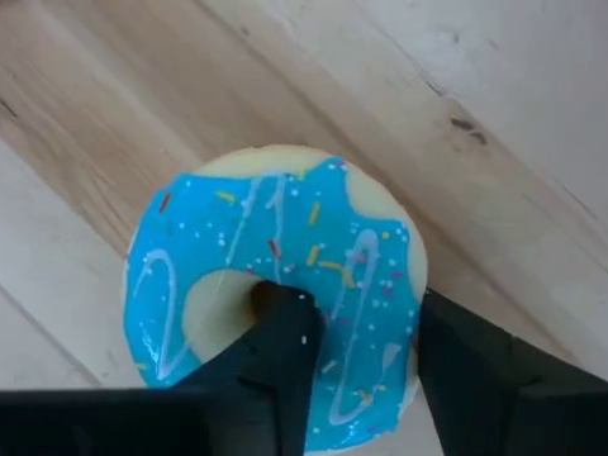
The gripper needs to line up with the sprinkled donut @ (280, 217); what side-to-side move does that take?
Left: 19 mm

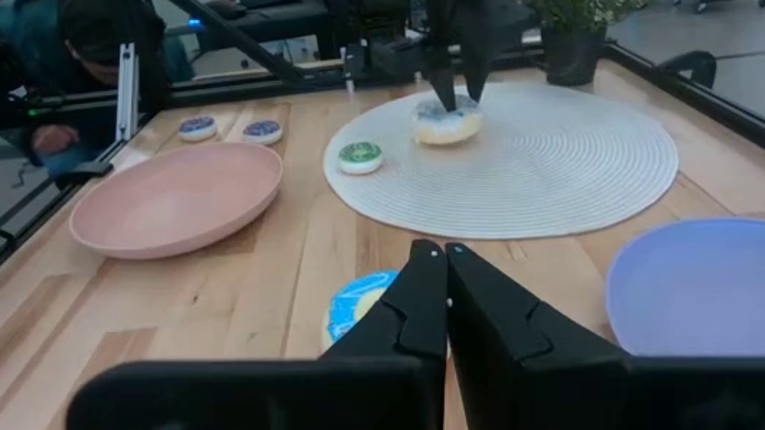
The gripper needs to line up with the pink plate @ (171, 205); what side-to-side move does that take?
Left: 236 mm

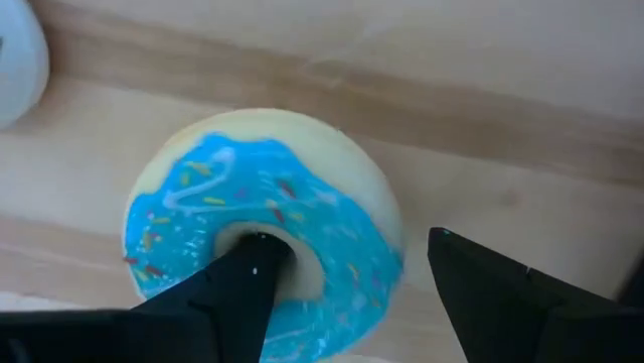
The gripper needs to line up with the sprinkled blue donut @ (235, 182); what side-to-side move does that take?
Left: 32 mm

